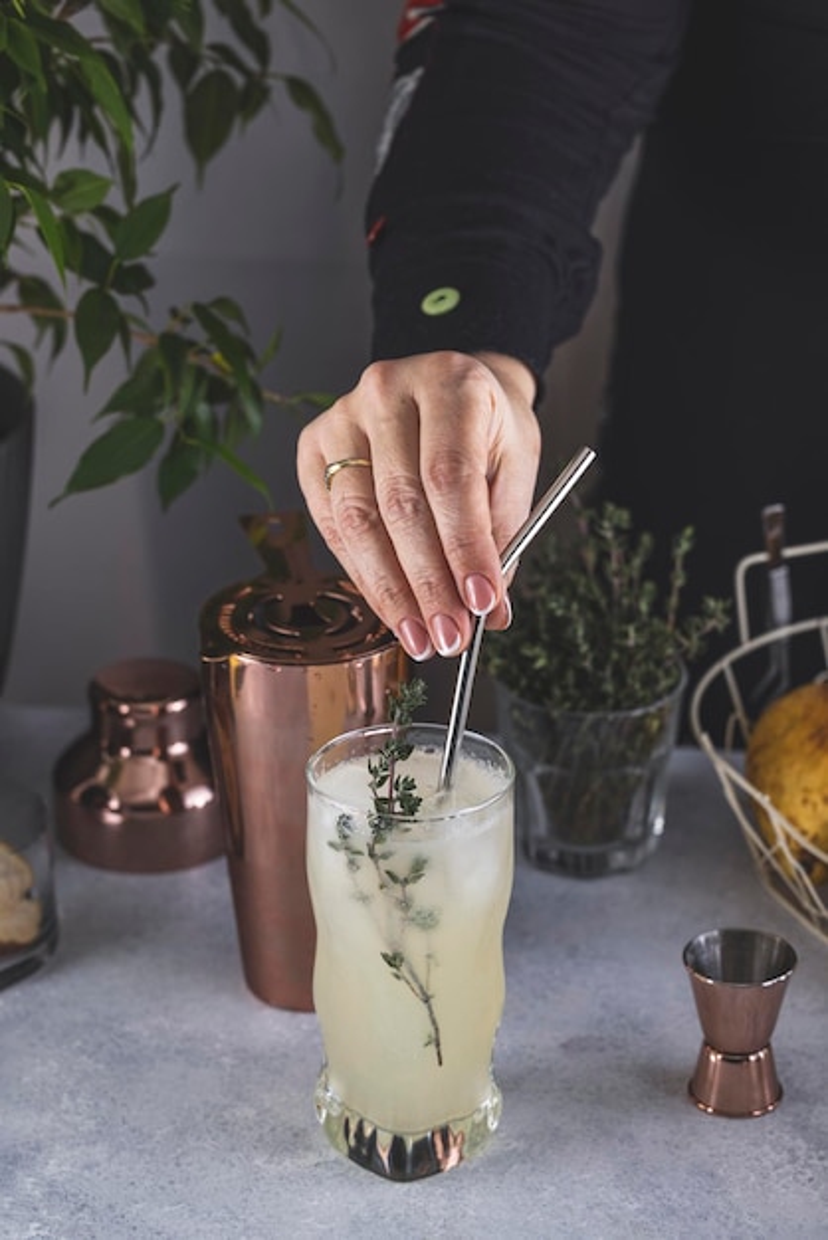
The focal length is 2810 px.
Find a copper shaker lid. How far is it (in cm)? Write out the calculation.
Location: (290, 607)
Edges: (228, 587), (395, 640)
Size in the image = sqrt((395 - 228)**2 + (640 - 587)**2) = 175 px
Actual size ~ 6.9 cm
Distance = focal length * actual size / size in the image = 2810 * 6.9 / 175 = 110.8 cm
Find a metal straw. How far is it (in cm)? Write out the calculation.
Location: (478, 630)
Edges: (438, 789), (581, 448)
Size in the image = sqrt((581 - 438)**2 + (789 - 448)**2) = 370 px
Actual size ~ 13.3 cm
Distance = focal length * actual size / size in the image = 2810 * 13.3 / 370 = 101.0 cm
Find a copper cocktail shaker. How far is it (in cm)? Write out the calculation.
Location: (272, 731)
Edges: (264, 1001), (300, 514)
Size in the image = sqrt((300 - 264)**2 + (1001 - 514)**2) = 488 px
Actual size ~ 19.0 cm
Distance = focal length * actual size / size in the image = 2810 * 19.0 / 488 = 109.4 cm
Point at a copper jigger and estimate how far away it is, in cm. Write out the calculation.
Location: (737, 1019)
Edges: (733, 1116), (739, 930)
Size in the image = sqrt((739 - 733)**2 + (1116 - 930)**2) = 186 px
Actual size ~ 7.0 cm
Distance = focal length * actual size / size in the image = 2810 * 7.0 / 186 = 105.8 cm
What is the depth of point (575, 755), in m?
1.184
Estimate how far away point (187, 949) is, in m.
1.169
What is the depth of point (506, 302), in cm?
120.5
